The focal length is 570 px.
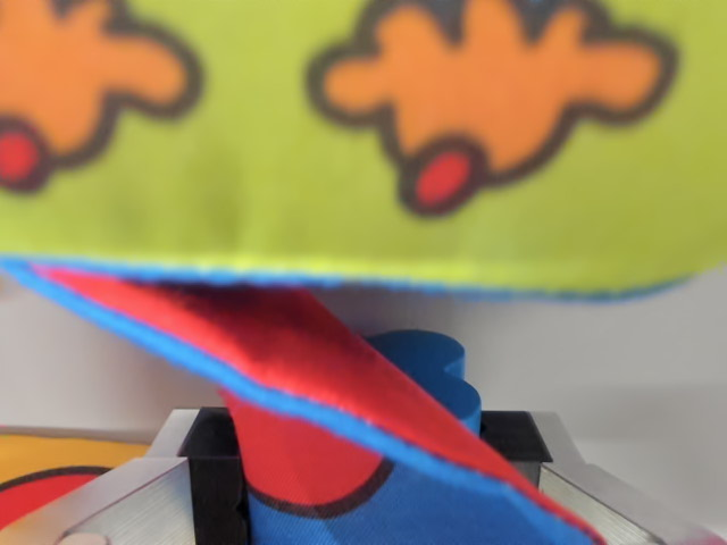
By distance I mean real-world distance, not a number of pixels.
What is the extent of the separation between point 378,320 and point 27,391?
0.079 metres

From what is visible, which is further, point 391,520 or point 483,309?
point 483,309

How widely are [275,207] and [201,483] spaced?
0.224 ft

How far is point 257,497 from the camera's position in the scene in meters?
0.087

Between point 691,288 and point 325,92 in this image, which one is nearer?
point 325,92

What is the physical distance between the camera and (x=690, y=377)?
5.02 inches

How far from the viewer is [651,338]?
12.5cm

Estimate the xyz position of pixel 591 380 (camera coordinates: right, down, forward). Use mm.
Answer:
(48, 24, 128)

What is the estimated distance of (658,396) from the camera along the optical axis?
129 mm

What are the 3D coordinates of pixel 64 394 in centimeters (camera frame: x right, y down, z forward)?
(-6.8, 2.7, 12.9)

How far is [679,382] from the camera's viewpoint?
0.128m

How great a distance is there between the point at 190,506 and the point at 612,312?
0.091 metres

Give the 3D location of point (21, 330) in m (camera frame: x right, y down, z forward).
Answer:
(-0.075, 0.012, 0.124)

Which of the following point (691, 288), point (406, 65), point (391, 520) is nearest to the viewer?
point (406, 65)

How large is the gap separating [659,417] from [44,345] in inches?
5.38

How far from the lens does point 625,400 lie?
0.424ft

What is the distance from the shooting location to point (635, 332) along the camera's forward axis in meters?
0.124

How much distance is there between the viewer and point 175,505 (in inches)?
3.55

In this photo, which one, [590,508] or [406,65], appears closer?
[406,65]

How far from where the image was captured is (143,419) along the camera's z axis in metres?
0.130

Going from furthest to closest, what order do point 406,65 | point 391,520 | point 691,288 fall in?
point 691,288 > point 391,520 > point 406,65
